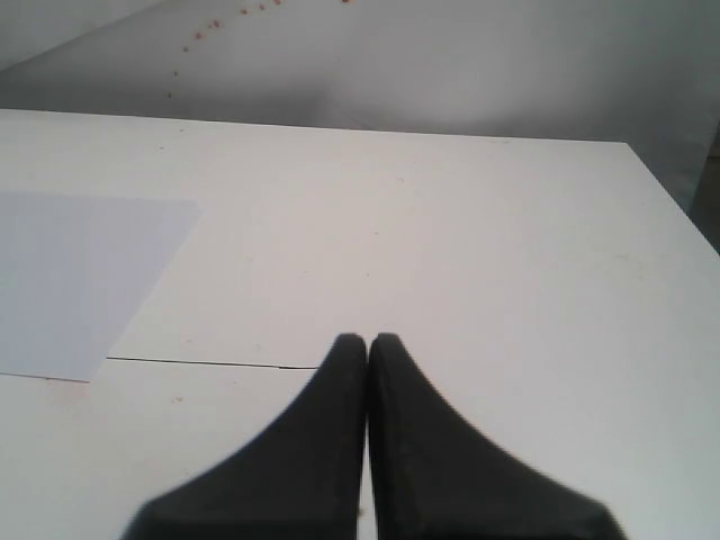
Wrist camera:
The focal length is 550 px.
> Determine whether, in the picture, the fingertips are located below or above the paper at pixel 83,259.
Below
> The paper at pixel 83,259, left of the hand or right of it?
left
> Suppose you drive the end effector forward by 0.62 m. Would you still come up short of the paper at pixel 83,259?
No
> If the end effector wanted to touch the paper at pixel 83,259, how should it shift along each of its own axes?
Left 0.212 m, down 0.087 m, forward 0.307 m
